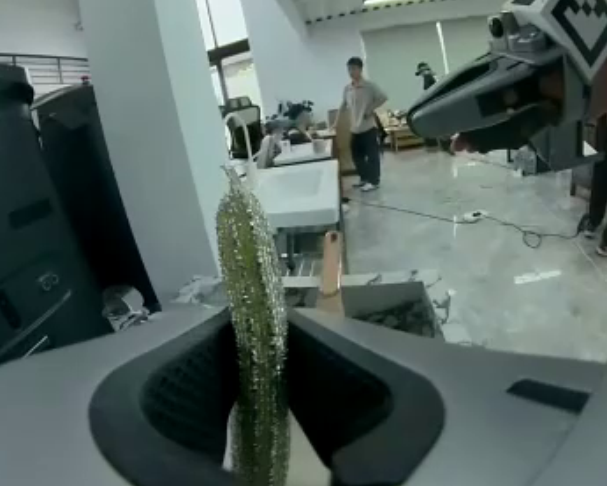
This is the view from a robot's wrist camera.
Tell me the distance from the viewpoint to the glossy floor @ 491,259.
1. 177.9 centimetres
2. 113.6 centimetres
1
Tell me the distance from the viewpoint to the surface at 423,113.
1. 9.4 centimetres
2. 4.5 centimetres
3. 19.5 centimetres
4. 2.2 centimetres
3
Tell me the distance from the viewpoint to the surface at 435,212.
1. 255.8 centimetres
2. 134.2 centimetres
1
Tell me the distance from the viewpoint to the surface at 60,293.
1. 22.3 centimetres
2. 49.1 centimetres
2
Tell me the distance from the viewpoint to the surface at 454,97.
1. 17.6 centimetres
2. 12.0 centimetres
1
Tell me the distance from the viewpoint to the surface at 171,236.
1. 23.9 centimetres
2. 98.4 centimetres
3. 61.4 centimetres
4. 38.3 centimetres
3
